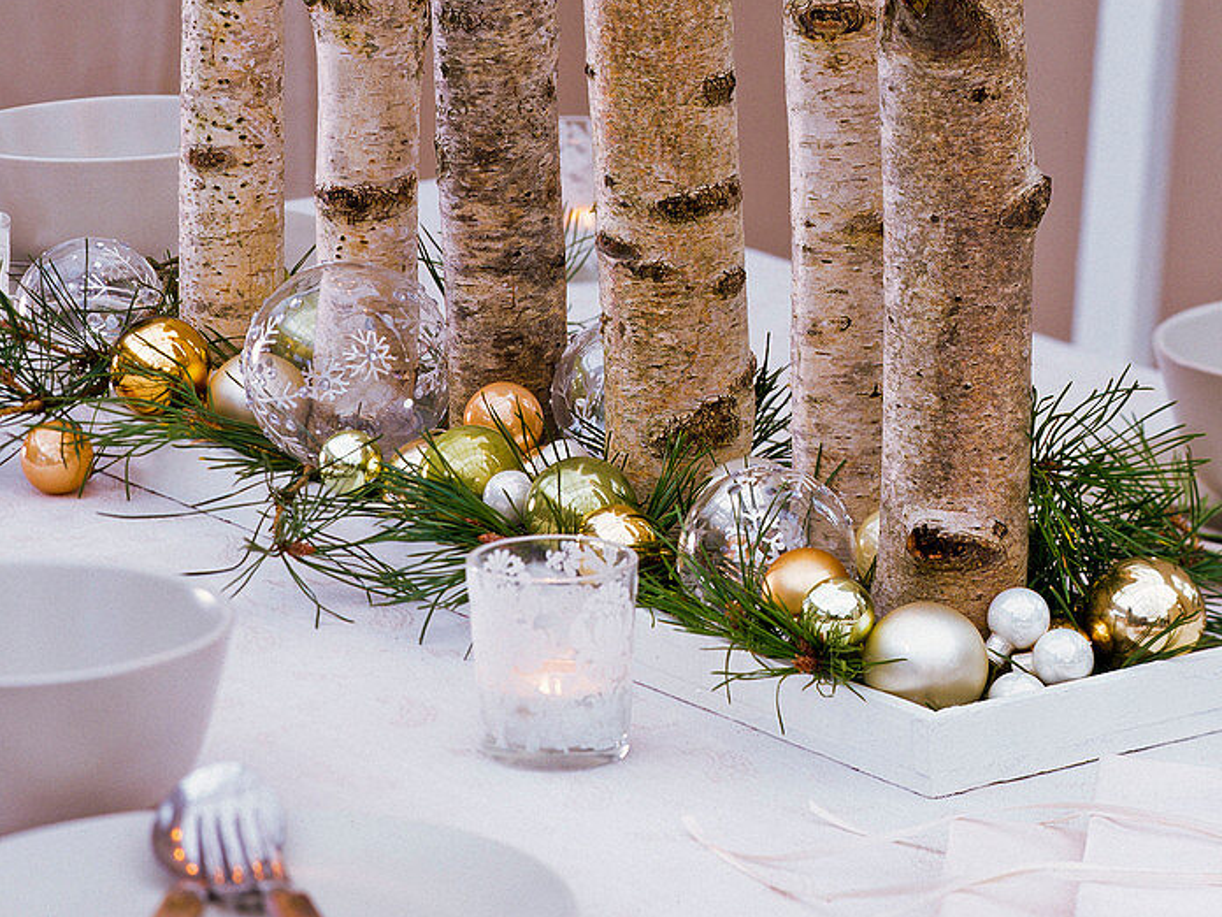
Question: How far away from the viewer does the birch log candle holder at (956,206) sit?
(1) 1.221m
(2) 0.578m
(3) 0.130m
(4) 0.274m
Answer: 1

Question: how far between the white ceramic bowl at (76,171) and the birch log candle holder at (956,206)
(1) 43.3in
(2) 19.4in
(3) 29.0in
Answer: 3

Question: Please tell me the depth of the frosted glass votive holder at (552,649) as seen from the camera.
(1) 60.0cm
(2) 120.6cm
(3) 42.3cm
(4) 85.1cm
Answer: 2

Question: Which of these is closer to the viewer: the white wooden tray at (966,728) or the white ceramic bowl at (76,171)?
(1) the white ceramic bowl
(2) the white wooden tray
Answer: 2

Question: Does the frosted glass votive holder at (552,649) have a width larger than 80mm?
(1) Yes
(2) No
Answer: 2

